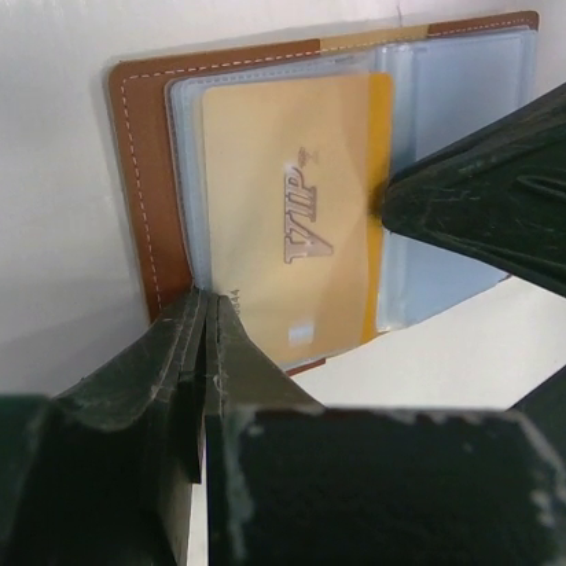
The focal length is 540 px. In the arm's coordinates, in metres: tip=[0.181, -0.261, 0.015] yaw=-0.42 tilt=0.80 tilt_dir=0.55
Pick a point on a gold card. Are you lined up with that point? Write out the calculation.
Gold card: pixel (294, 147)
Where the gripper would land if lowered vertically: (200, 292)
Gap right in the image ≈ 0.023 m
Gap up in the image ≈ 0.041 m
Image right, in the arm's axes = (cos(yaw), sin(yaw)) = (cos(-0.42), sin(-0.42)) = (0.913, -0.408)
Image up, in the arm's axes = (-sin(yaw), cos(yaw)) = (0.408, 0.913)
Move = gap right × image right + gap up × image up = 0.023 × (0.913, -0.408) + 0.041 × (0.408, 0.913) = (0.038, 0.028) m
Target = tip + move = (0.181, -0.261) + (0.038, 0.028) = (0.219, -0.233) m
Distance to move = √(0.038² + 0.028²) = 0.047 m
Lined up (within 0.02 m)? 0.047 ≥ 0.02, so no
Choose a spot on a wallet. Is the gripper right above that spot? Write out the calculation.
Wallet: pixel (139, 85)
Where the gripper would land if lowered vertically: (200, 292)
Gap right in the image ≈ -0.018 m
Gap up in the image ≈ 0.057 m
Image right, in the arm's axes = (cos(yaw), sin(yaw)) = (cos(-0.42), sin(-0.42)) = (0.913, -0.408)
Image up, in the arm's axes = (-sin(yaw), cos(yaw)) = (0.408, 0.913)
Move = gap right × image right + gap up × image up = -0.018 × (0.913, -0.408) + 0.057 × (0.408, 0.913) = (0.007, 0.059) m
Target = tip + move = (0.181, -0.261) + (0.007, 0.059) = (0.188, -0.202) m
Distance to move = √(0.007² + 0.059²) = 0.059 m
Lined up (within 0.02 m)? 0.059 ≥ 0.02, so no
